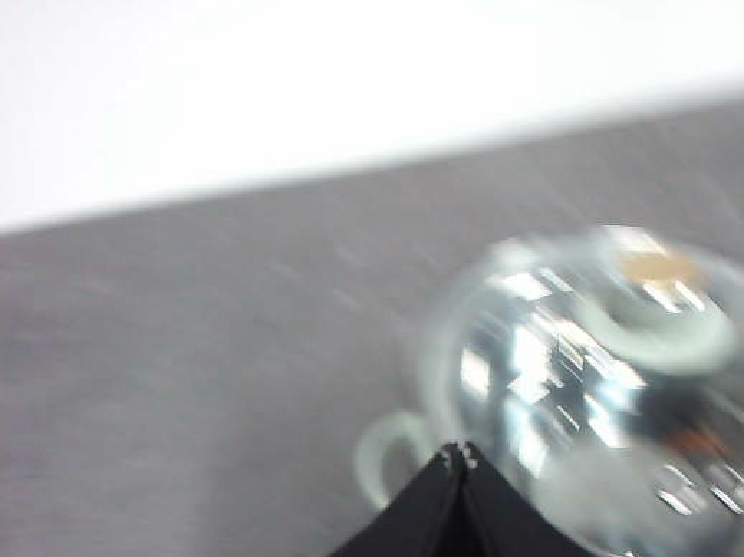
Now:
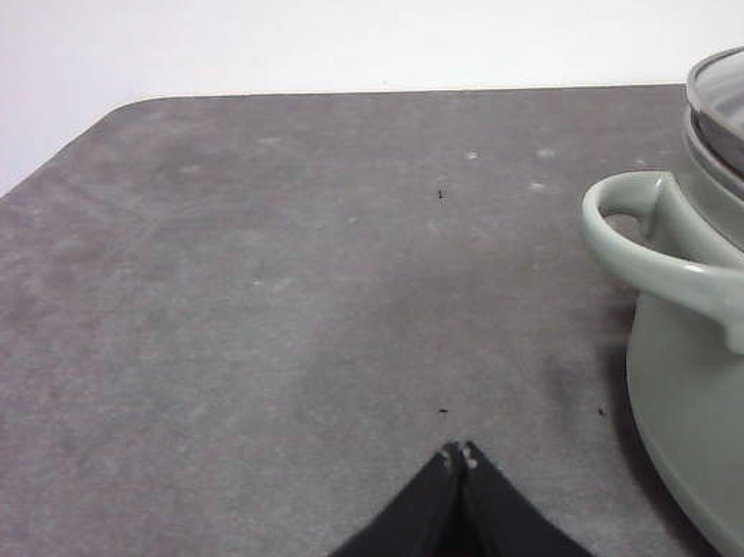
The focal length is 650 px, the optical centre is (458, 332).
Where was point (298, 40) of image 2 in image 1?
[105, 167]
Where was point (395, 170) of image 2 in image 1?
[225, 301]
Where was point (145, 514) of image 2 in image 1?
out of view
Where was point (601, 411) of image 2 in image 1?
hidden
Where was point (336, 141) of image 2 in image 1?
[165, 273]
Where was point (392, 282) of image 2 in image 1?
[242, 435]
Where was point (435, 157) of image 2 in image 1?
[259, 279]
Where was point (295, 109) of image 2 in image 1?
[116, 236]
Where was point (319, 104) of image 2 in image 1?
[139, 224]
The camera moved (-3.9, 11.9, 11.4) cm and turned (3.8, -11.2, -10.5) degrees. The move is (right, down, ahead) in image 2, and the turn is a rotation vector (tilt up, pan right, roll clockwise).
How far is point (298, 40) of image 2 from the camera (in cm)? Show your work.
Match in image 1: (105, 167)
Lens distortion: small
With the camera's turn undone = (105, 167) rotated by (-3.8, 11.2, 10.5) degrees = (287, 178)
Shift in y = 178 - 40 = 138 px
Pixels from centre = 178 - 332 = -154 px
Depth = (focal length × move down - pixels from centre × move ahead) / shift = (650 × 11.9 - (-154) × 11.4) / 138 = (7735 - (-1755.6)) / 138 = 9490.6 / 138 = 68.8 cm
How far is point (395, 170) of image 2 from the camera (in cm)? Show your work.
Match in image 1: (225, 301)
Lens distortion: small
With the camera's turn undone = (225, 301) rotated by (-3.8, 11.2, 10.5) degrees = (365, 316)
Shift in y = 316 - 170 = 146 px
Pixels from centre = 316 - 332 = -16 px
Depth = (focal length × move down - pixels from centre × move ahead) / shift = (650 × 11.9 - (-16) × 11.4) / 146 = (7735 - (-182.4)) / 146 = 7917.4 / 146 = 54.2 cm
